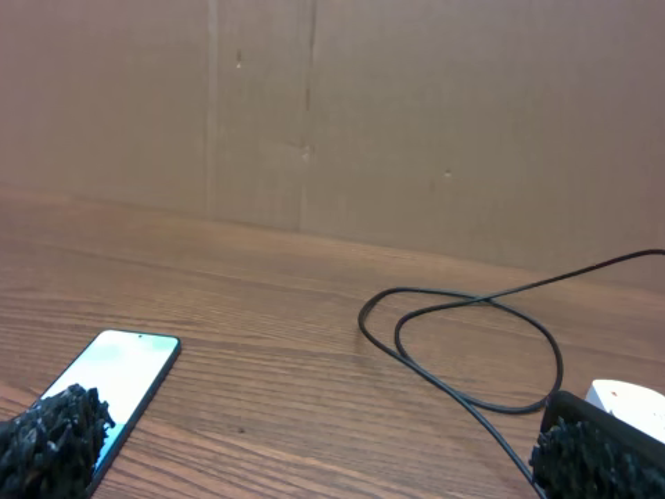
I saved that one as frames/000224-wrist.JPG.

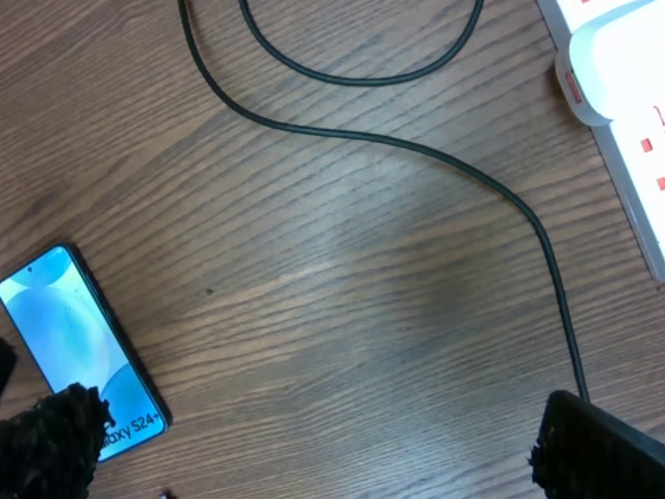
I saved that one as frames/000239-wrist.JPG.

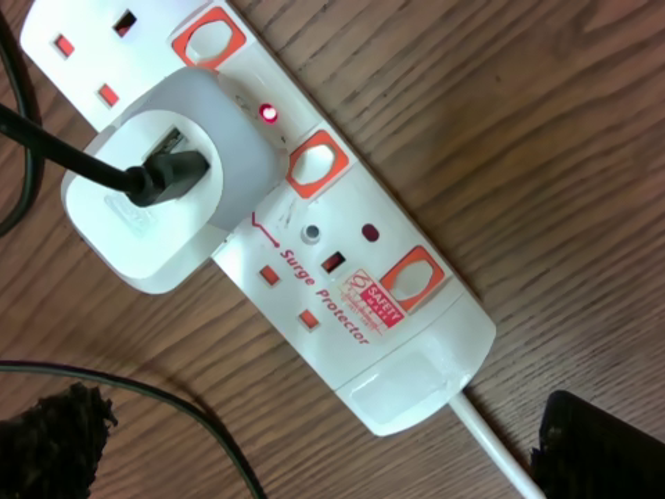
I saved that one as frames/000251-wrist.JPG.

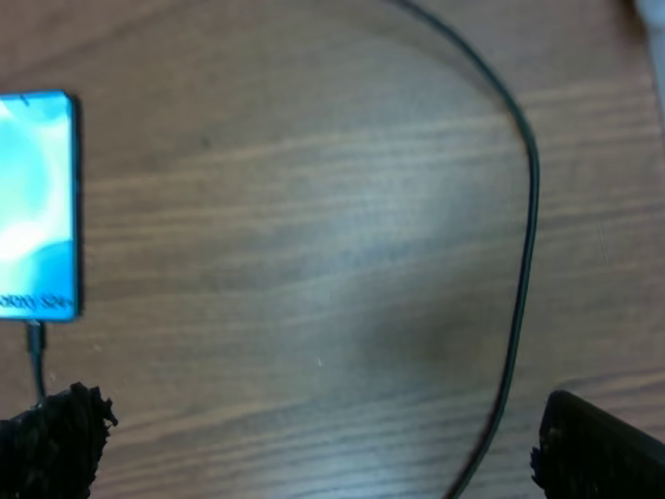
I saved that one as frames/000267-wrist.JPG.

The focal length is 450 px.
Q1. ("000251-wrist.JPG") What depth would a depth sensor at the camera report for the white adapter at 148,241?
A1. 13.7 centimetres

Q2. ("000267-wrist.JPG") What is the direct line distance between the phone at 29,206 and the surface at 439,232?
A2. 27.8 centimetres

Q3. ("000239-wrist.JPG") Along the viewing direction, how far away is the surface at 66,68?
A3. 31.3 centimetres

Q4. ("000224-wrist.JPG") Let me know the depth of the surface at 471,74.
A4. 53.9 centimetres

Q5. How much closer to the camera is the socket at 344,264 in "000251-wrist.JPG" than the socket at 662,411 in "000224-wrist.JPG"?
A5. 13.9 centimetres

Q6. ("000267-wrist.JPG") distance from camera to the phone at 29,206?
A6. 30.8 centimetres

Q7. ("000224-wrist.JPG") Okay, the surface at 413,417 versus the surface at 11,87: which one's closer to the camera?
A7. the surface at 413,417

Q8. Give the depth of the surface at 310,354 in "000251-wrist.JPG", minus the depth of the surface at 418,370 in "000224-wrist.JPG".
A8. -22.1 centimetres

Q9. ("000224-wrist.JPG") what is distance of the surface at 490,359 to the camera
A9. 42.5 centimetres

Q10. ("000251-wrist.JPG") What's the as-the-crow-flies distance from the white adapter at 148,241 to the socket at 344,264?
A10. 6.6 centimetres

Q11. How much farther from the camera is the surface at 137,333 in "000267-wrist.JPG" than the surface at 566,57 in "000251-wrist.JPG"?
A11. 14.4 centimetres

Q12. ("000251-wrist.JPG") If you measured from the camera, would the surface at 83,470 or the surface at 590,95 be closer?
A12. the surface at 83,470

